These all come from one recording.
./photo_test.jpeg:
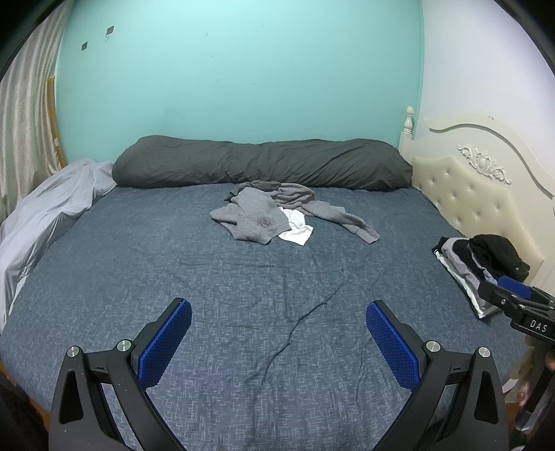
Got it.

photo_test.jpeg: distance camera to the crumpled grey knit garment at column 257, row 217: 75.6cm
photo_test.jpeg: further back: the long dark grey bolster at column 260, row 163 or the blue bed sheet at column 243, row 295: the long dark grey bolster
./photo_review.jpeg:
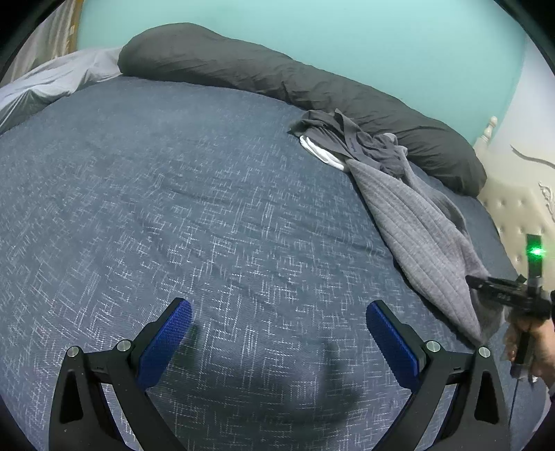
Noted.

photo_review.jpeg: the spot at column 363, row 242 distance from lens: 27.8cm
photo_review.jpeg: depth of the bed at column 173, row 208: 20.5cm
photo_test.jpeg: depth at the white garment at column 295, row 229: 79.8cm
